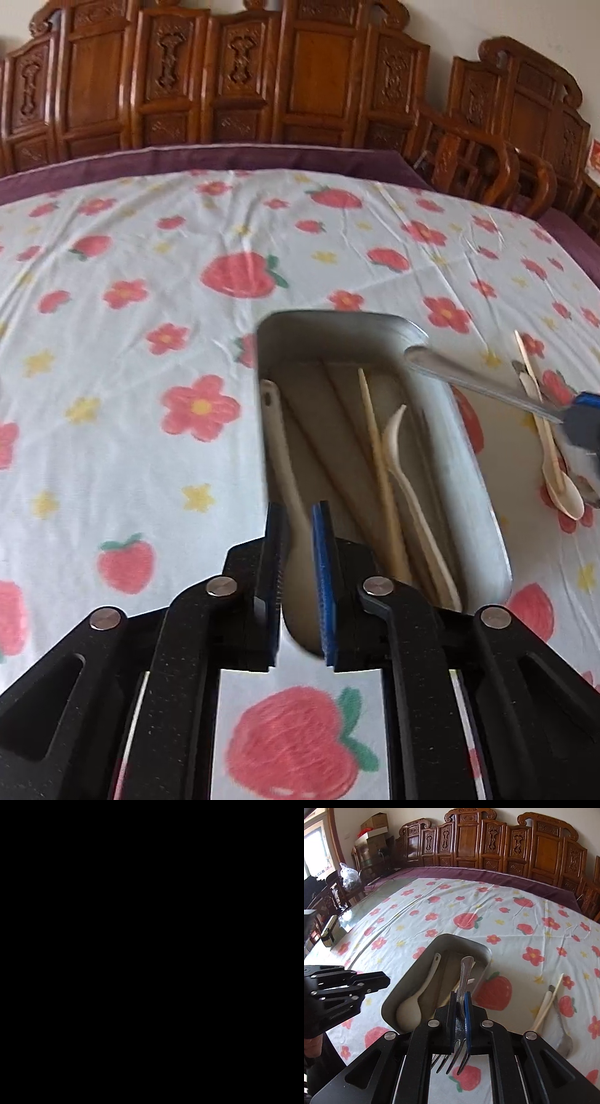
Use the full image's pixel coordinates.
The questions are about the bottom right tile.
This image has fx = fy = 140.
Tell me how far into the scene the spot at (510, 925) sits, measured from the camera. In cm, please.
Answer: 36.8 cm
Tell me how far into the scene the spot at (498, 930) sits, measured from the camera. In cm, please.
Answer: 36.2 cm
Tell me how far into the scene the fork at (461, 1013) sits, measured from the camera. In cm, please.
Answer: 10.9 cm
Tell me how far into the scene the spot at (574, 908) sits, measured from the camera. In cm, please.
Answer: 59.7 cm
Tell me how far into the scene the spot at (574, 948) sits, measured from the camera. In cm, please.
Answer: 29.1 cm
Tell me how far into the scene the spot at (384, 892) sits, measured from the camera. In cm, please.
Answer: 68.6 cm
